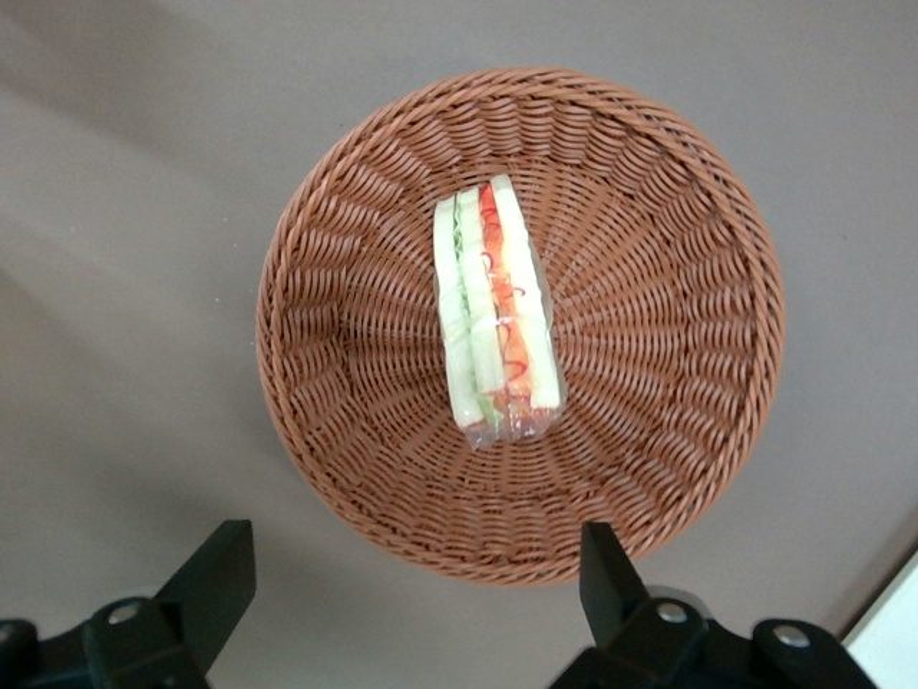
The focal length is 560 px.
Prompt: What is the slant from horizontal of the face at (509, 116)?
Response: 60°

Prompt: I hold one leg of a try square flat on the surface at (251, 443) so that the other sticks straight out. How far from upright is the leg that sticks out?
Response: 0°

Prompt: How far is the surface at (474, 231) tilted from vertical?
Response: 39°

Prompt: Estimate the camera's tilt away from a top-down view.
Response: 10°

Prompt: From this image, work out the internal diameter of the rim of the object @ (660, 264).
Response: 27.2 cm

